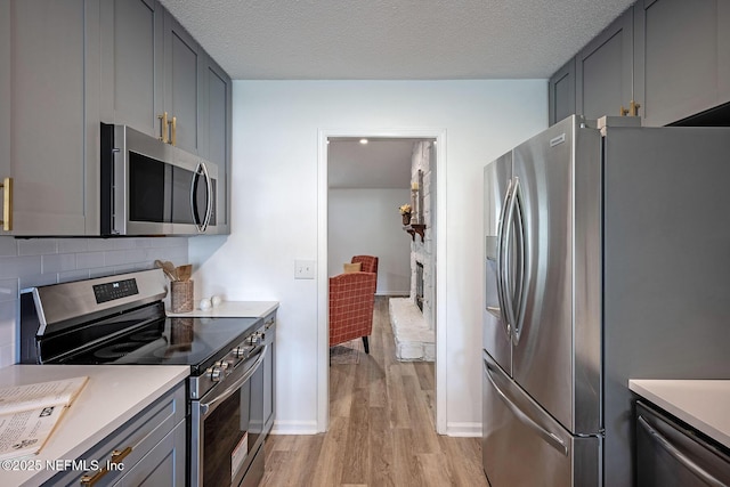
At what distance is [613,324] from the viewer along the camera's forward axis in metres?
1.39

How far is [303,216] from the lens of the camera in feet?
8.85

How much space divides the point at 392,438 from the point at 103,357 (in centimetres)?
181

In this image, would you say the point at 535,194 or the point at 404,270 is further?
the point at 404,270

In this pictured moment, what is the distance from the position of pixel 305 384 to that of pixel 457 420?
3.41 feet

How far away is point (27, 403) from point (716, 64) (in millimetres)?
2326

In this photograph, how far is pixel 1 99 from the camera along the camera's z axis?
1014 millimetres

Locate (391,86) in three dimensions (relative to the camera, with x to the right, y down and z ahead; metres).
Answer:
(0.18, -1.04, 2.67)

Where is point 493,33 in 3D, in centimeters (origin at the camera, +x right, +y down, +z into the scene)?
(65, -106, 205)

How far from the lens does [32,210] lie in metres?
1.10

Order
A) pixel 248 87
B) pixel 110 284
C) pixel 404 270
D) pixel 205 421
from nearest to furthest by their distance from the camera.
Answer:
pixel 205 421, pixel 110 284, pixel 248 87, pixel 404 270

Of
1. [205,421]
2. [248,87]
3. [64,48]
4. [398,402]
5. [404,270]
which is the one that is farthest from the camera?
[404,270]

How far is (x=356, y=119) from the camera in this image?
2.68 meters

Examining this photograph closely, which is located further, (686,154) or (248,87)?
(248,87)

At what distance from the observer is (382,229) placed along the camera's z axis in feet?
28.5

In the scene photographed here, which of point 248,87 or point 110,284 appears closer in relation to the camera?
point 110,284

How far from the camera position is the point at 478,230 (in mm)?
2674

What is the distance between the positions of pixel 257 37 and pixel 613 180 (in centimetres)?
180

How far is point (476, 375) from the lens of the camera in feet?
8.79

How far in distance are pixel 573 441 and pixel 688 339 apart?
1.71 feet

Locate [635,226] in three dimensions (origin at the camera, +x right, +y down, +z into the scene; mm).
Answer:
(928, -59, 1390)

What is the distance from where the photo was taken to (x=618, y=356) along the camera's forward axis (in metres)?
1.39

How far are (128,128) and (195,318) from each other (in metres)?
1.13
